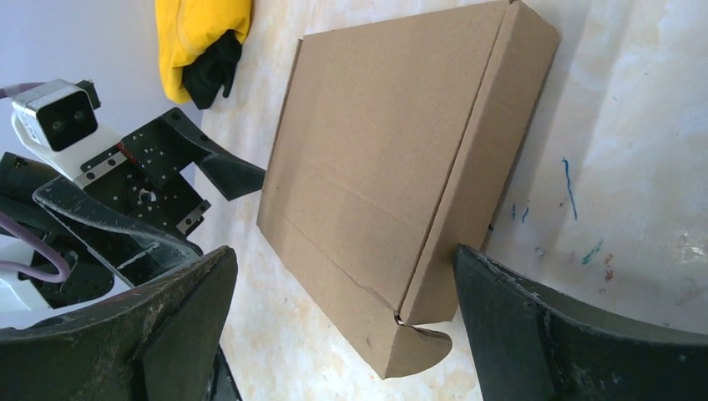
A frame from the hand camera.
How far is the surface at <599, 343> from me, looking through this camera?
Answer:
About 2.5in.
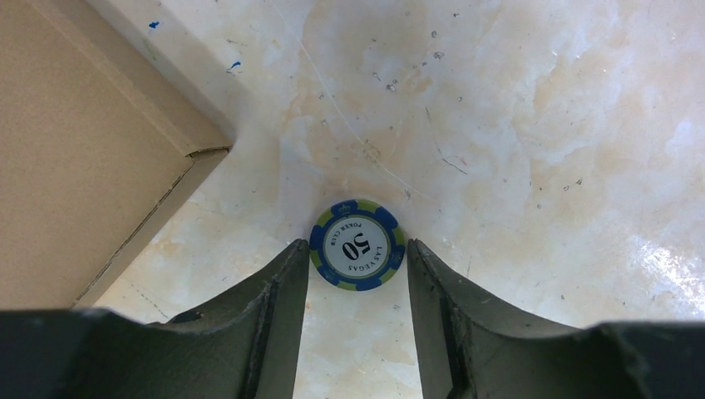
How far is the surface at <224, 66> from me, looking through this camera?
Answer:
About 5.5in.
